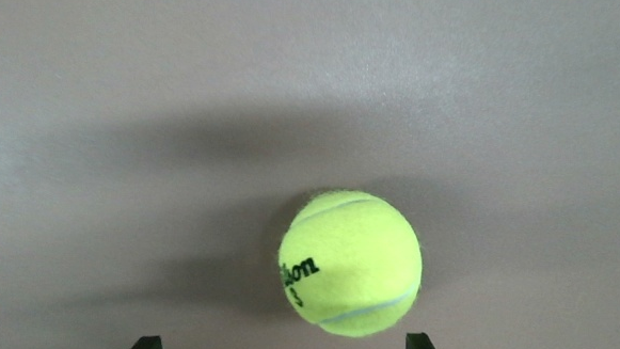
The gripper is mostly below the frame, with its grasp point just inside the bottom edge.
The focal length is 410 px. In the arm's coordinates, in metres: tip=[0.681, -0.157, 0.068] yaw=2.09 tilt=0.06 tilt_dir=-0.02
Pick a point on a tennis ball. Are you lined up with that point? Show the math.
Tennis ball: pixel (350, 263)
Going straight down, the gripper lands at: (289, 311)
Gap right in the picture ≈ 0.028 m
Gap up in the picture ≈ 0.028 m
Picture right, in the arm's axes = (cos(yaw), sin(yaw)) = (cos(2.09), sin(2.09)) = (-0.496, 0.868)
Picture up, in the arm's axes = (-sin(yaw), cos(yaw)) = (-0.868, -0.496)
Move = gap right · picture right + gap up · picture up = 0.028 · (-0.496, 0.868) + 0.028 · (-0.868, -0.496) = (-0.038, 0.010) m
New position = tip + move = (0.681, -0.157) + (-0.038, 0.010) = (0.643, -0.147) m
Distance to move = √((-0.038)² + 0.010²) = 0.039 m
Lined up (within 0.02 m)? 0.039 ≥ 0.02, so no
